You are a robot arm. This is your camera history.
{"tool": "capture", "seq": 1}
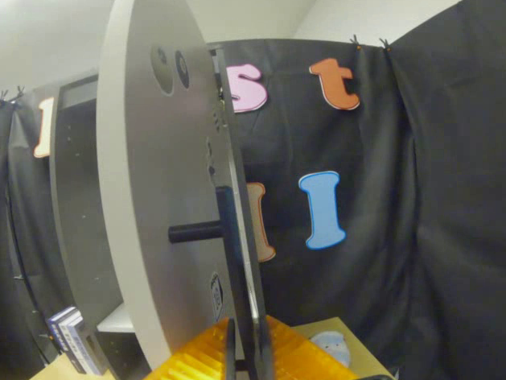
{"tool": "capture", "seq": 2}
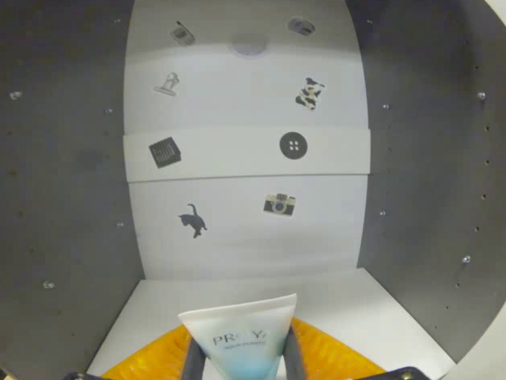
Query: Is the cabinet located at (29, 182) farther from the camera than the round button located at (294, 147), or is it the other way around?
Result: round button
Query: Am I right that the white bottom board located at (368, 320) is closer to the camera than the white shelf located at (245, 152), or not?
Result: Yep
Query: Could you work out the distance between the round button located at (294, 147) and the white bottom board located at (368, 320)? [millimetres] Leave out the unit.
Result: 258
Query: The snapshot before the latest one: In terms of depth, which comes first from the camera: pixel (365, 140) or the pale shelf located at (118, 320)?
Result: pale shelf located at (118, 320)
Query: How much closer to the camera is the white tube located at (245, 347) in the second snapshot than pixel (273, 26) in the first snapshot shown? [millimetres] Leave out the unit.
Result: 1861
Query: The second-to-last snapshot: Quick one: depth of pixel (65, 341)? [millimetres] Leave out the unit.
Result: 525
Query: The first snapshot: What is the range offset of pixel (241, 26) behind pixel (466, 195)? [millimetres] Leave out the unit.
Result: 1229
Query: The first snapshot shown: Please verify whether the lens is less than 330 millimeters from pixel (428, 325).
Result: Nope
